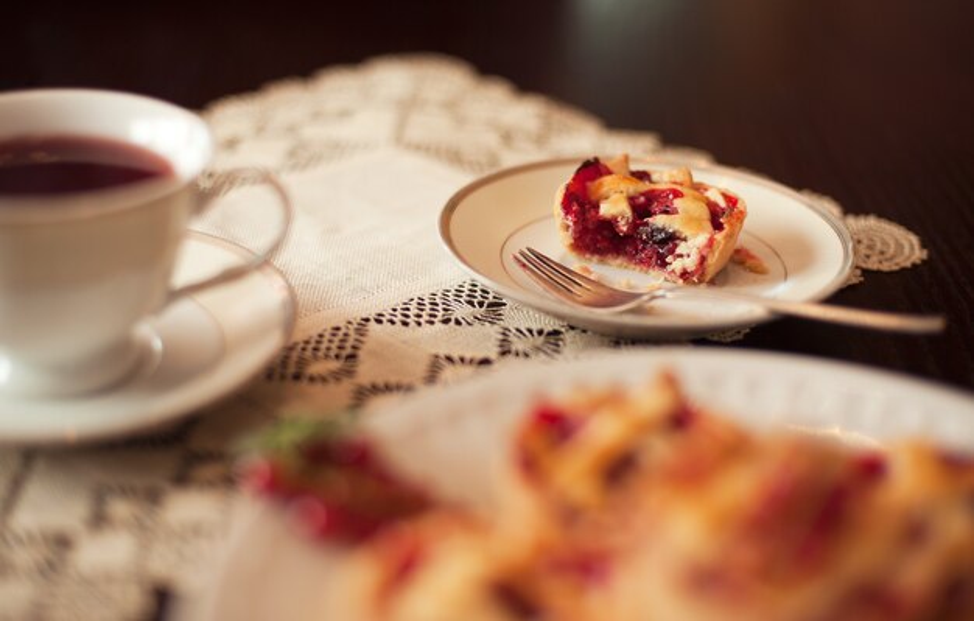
Q1. Which is at a greater distance from the camera, the slice of berry pie @ <649, 220> or the spot at <700, 500>?
[A] the slice of berry pie @ <649, 220>
[B] the spot at <700, 500>
A1. A

Q2. I'd like the distance from the camera to the silver fork @ <629, 301>.
[A] 27.1 cm
[B] 55.4 cm
A2. B

Q3. Which of the white plate @ <531, 221> or the fork handle @ <842, 315> is the shorter distance from the camera?
[A] the fork handle
[B] the white plate
A3. A

Q4. Farther one, the spot at <210, 466> or the spot at <280, 162>?
[A] the spot at <210, 466>
[B] the spot at <280, 162>
A4. B

Q5. Estimate depth: the teacup handle @ <259, 256>.
[A] 52.0 cm
[B] 35.2 cm
A5. A

Q6. What depth would a depth sensor at the camera report for the spot at <809, 165>?
[A] 72.8 cm
[B] 160.0 cm
[C] 772.3 cm
[D] 351.5 cm
A6. A

Q7. I'm wondering how far the white plate @ <531, 221> is from the silver fork @ <629, 301>.
[A] 8.6 cm
[B] 2.0 cm
[C] 4.2 cm
A7. A

